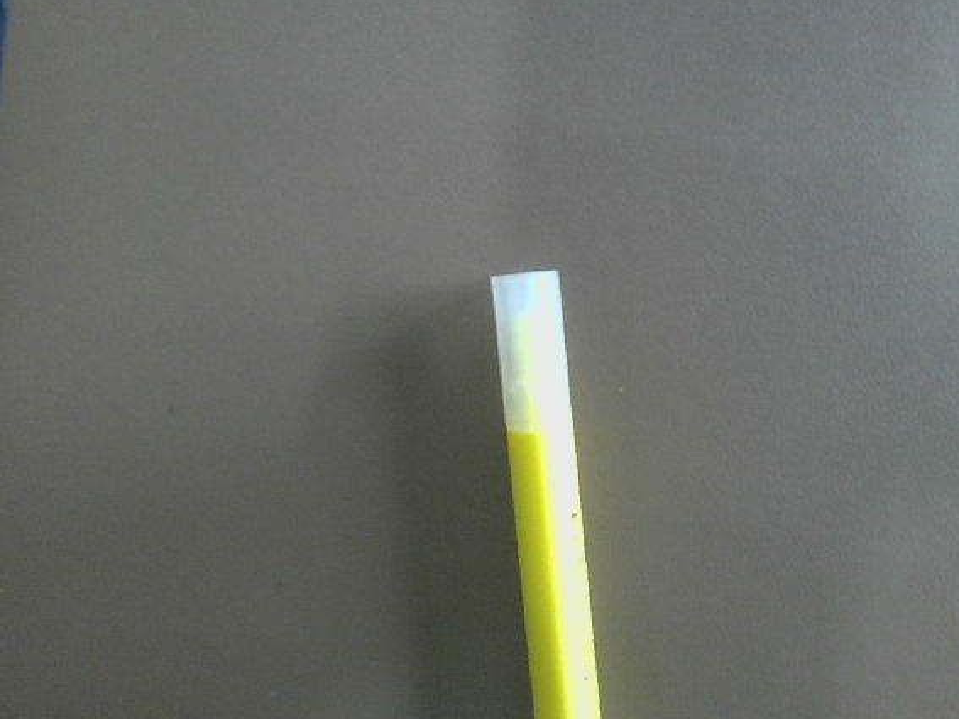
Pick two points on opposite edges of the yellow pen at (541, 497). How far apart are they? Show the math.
True size ≈ 1.5 cm
Opposite edges: (514, 500), (579, 494)
Size in the image = sqrt((579 - 514)^2 + (500 - 494)^2) = 65 px
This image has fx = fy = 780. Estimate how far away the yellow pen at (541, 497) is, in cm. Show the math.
Distance from the camera = focal length * true size / size in the image = 780 * 1.5 / 65 = 18.0 cm
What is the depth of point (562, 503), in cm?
17.6
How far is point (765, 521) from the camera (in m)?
0.191
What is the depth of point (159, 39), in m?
0.180
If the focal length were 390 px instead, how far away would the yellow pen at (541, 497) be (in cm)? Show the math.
Distance from the camera = focal length * true size / size in the image = 390 * 1.5 / 65 = 9.0 cm
